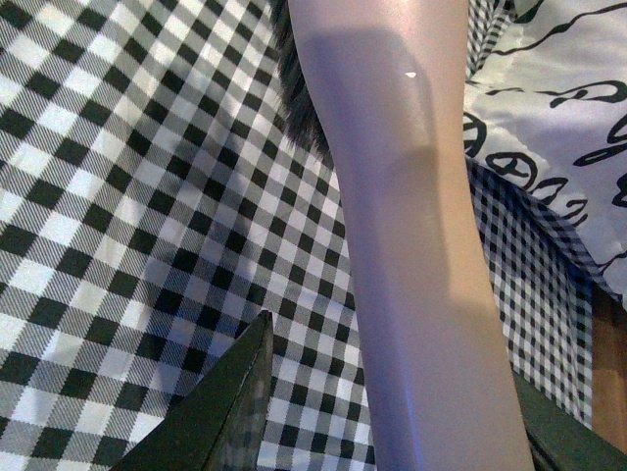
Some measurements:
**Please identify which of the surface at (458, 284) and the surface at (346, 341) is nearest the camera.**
The surface at (458, 284)

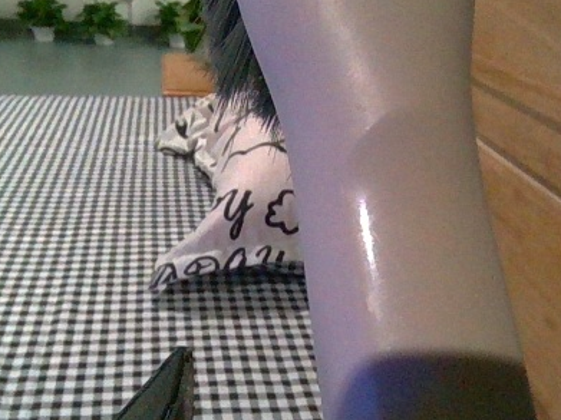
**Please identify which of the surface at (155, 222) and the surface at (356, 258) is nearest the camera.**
The surface at (356, 258)

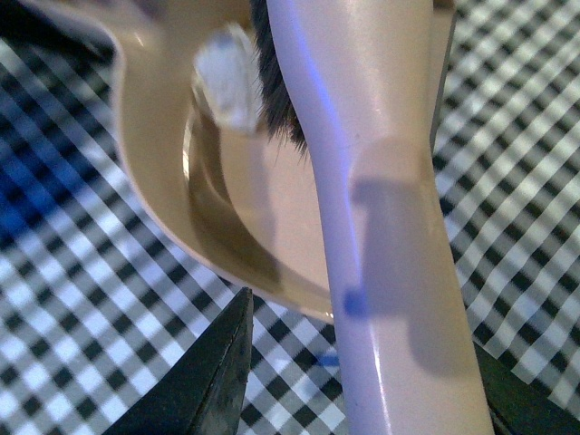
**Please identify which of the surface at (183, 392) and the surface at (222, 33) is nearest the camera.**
The surface at (183, 392)

